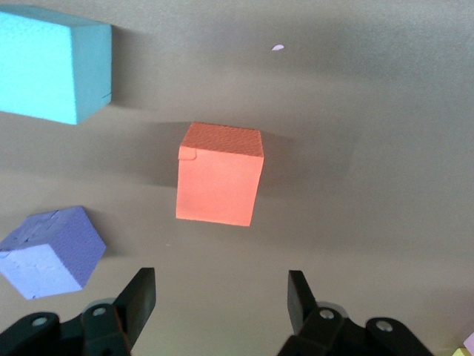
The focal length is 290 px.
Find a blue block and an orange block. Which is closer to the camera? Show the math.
Blue block: pixel (55, 53), depth ≈ 16.8 cm
Orange block: pixel (221, 157), depth ≈ 20.2 cm
Compare the depths: 16.8 < 20.2
Closer: blue block
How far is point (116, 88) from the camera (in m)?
0.237
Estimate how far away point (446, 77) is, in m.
0.230
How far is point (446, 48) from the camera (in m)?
0.220
